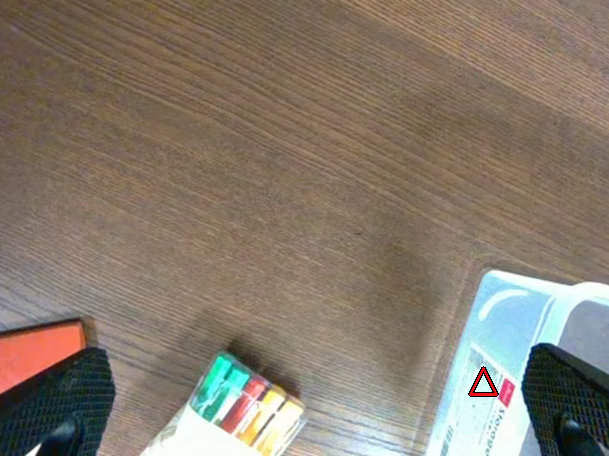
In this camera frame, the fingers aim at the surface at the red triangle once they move down.
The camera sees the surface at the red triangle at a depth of twenty-five centimetres.
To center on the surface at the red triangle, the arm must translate right.
